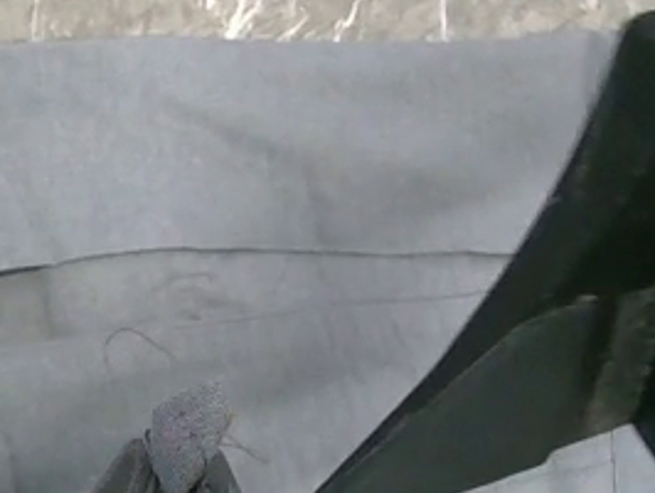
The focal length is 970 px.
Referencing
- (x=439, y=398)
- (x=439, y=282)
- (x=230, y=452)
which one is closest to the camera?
(x=439, y=398)

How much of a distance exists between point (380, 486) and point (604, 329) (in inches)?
2.21

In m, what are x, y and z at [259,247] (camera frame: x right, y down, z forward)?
(-0.026, 0.001, 0.371)

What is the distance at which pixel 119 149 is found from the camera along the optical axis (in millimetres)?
349

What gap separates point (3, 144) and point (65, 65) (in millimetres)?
39

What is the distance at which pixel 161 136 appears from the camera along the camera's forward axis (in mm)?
359

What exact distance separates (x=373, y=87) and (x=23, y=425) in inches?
8.11

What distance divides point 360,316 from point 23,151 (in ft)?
0.484

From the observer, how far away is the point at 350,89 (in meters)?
0.412

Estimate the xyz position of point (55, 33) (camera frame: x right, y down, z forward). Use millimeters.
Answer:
(-98, -76, 346)

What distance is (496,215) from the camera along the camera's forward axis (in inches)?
17.38

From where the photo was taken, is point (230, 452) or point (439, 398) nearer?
point (439, 398)

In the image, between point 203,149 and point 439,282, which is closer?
point 203,149

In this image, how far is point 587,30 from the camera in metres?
0.496

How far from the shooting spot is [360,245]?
39.9cm

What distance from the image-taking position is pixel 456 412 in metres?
0.199

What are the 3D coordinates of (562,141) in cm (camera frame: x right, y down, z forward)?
(10.8, -4.7, 47.2)

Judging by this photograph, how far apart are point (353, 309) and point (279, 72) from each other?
0.324ft

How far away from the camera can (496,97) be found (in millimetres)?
455

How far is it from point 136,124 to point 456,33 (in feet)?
0.541

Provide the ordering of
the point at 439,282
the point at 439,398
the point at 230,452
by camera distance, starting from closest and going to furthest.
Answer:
the point at 439,398
the point at 230,452
the point at 439,282

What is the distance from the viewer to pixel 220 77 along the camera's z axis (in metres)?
0.379

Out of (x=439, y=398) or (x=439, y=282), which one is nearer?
(x=439, y=398)
